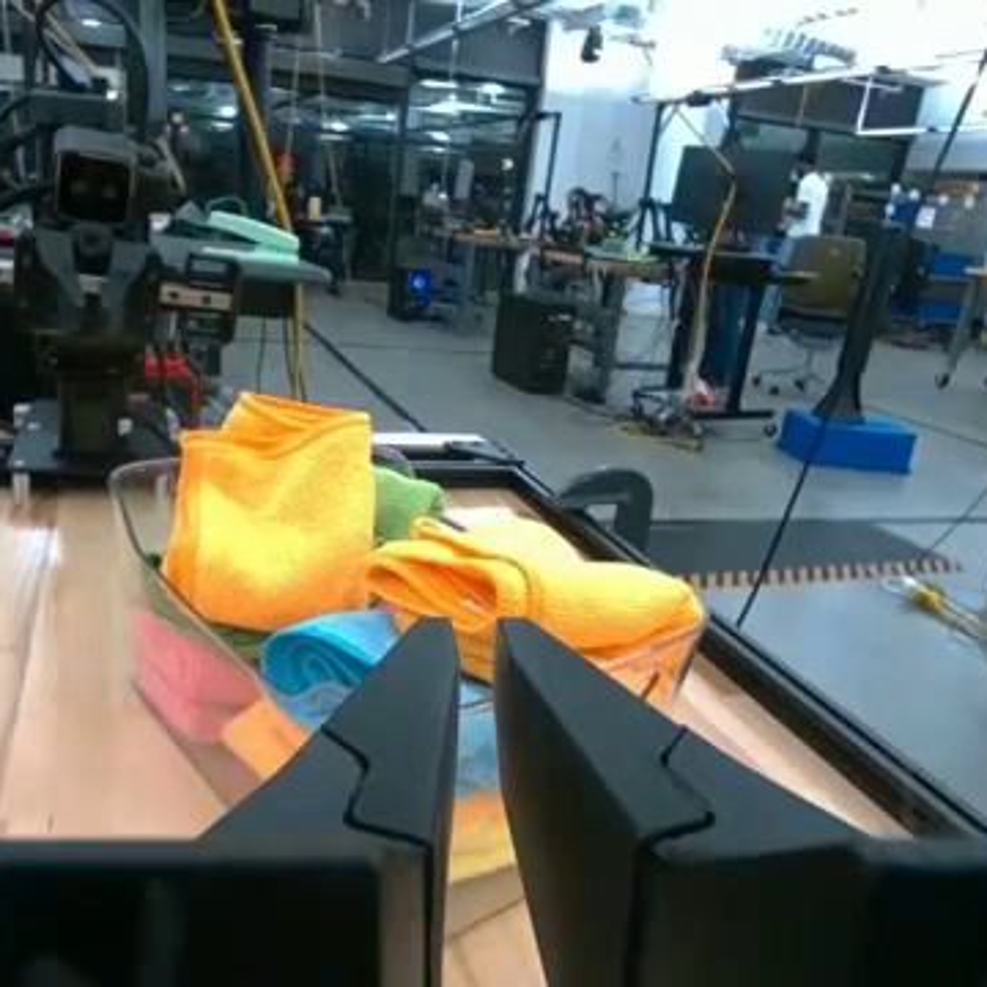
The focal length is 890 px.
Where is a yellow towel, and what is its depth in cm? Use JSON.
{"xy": [272, 530], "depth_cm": 37.9}
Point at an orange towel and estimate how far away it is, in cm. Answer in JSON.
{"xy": [264, 738], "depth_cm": 33.7}
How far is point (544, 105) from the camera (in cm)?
573.8
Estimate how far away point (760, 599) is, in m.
2.78
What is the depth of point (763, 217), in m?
4.28
